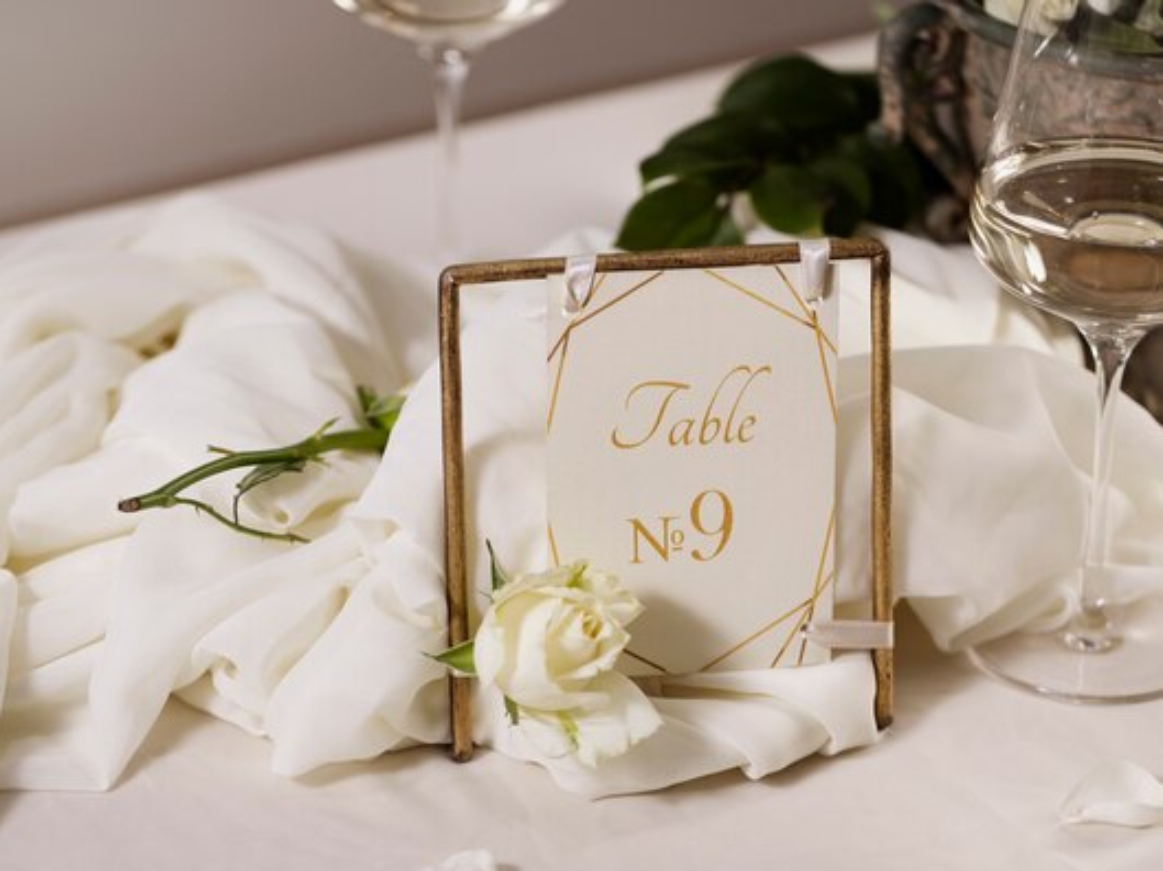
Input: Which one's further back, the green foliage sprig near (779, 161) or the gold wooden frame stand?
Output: the green foliage sprig
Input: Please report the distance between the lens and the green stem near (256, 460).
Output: 103.2 cm
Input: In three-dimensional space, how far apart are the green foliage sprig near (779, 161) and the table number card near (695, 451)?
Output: 34.1 cm
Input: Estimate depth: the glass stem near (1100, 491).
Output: 101.2 cm
